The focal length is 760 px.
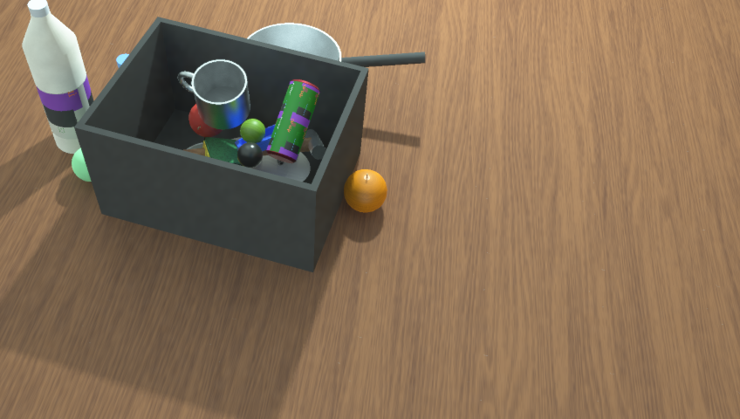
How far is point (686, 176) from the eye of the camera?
60.59 inches

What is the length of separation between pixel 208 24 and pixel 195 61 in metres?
0.33

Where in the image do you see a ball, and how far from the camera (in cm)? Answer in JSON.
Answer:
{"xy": [252, 131], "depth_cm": 127.9}

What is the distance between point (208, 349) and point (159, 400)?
0.11m

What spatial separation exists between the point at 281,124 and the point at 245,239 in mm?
209

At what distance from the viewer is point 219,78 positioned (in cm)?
133.7

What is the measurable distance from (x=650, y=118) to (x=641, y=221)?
0.982 feet

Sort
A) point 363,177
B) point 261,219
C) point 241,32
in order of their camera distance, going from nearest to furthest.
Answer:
1. point 261,219
2. point 363,177
3. point 241,32

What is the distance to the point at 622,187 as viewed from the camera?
1507 mm

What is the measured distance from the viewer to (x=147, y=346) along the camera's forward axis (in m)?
1.21

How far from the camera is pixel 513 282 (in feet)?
4.41

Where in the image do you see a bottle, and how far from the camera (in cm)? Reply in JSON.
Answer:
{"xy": [57, 73], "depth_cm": 129.8}

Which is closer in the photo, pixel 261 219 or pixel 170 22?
pixel 261 219

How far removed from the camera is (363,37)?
173.4cm

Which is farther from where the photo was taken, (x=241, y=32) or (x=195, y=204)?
(x=241, y=32)

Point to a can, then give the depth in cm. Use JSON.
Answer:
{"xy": [293, 120], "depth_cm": 125.4}

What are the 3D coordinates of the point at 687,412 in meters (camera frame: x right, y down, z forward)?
(0.506, 0.324, 1.212)

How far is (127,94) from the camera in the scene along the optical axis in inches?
52.00

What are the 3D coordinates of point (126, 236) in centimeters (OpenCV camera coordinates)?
(-43.1, 4.7, 134.1)

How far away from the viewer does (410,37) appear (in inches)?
68.89
